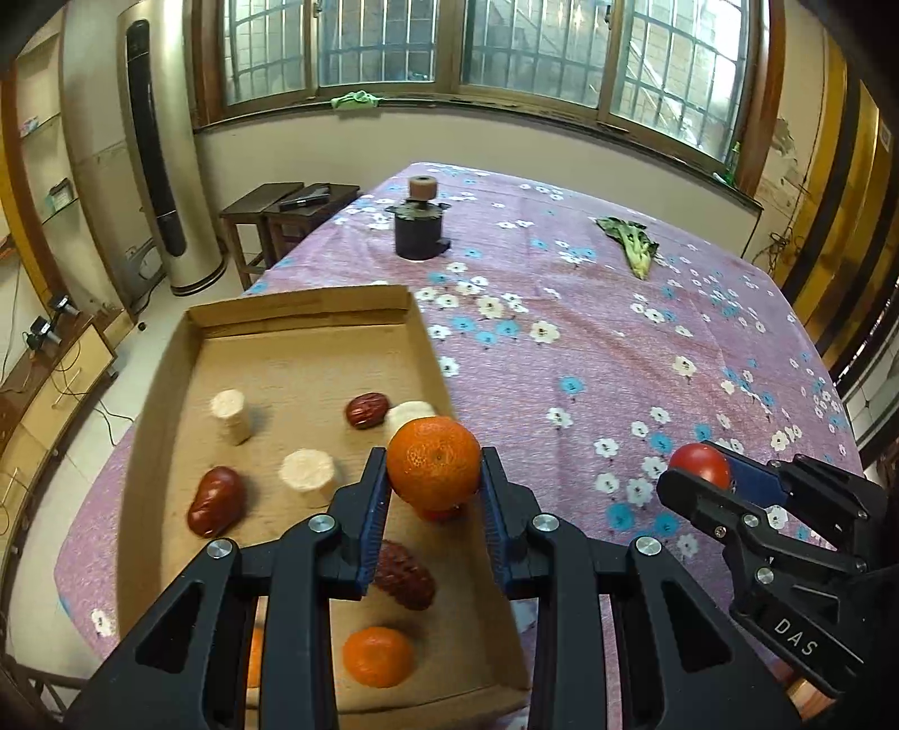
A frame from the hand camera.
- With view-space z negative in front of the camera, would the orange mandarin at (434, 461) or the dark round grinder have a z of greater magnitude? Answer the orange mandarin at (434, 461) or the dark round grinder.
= the dark round grinder
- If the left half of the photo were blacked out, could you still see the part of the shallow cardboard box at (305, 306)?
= no
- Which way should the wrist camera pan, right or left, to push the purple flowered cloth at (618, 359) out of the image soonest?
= left
